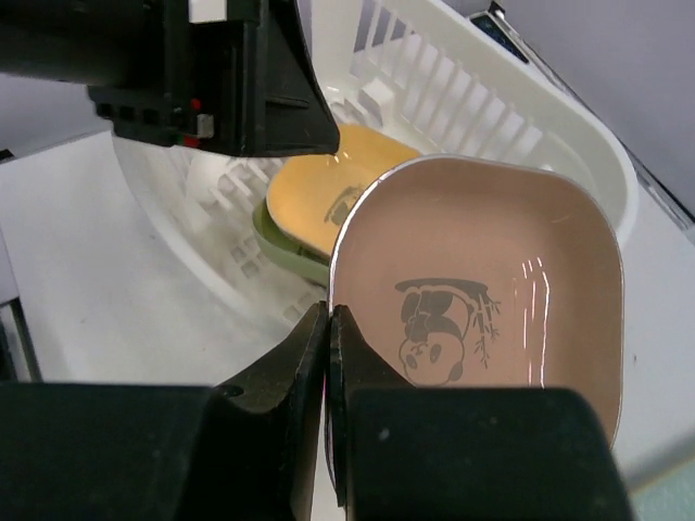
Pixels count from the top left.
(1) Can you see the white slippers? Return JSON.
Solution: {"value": false}
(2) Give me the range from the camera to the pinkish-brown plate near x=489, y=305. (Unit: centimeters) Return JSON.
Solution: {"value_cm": 18.8}
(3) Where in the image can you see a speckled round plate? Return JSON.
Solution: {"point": null}
